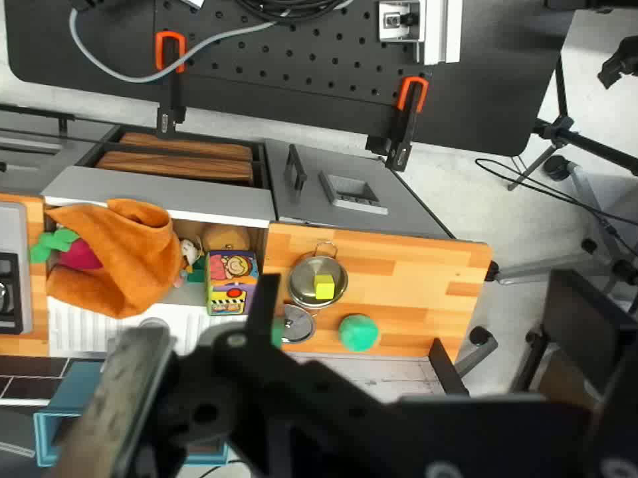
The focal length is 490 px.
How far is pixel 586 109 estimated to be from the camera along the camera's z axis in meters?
1.39

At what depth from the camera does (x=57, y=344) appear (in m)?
0.85

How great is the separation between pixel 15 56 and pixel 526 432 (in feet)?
2.61

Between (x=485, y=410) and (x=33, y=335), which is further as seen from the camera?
(x=33, y=335)

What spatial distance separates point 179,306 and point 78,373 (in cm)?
20.0

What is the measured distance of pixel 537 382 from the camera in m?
1.65

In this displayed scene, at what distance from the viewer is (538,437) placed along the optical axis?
87mm

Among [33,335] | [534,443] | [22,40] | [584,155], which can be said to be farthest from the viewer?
[584,155]

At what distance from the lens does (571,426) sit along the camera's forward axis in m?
0.09

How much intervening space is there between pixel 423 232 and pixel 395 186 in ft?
0.77

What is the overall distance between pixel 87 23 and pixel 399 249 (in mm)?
557

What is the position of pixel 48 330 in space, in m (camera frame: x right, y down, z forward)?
(-0.451, 0.153, 0.832)

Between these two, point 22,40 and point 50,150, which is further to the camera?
point 50,150

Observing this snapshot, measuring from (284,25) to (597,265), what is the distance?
1231 millimetres

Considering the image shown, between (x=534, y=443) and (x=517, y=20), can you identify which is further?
(x=517, y=20)

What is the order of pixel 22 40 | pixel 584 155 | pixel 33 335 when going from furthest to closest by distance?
pixel 584 155, pixel 33 335, pixel 22 40

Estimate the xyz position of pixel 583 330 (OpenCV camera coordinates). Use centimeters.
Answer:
(7.7, 2.7, 13.8)

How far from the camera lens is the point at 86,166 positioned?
2.880 feet

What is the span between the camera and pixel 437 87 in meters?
0.75

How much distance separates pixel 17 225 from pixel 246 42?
1.412ft

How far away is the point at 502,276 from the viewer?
4.968 ft

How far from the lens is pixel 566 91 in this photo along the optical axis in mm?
1361

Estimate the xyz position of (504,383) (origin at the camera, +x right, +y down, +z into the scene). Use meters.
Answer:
(0.661, 0.514, 1.709)
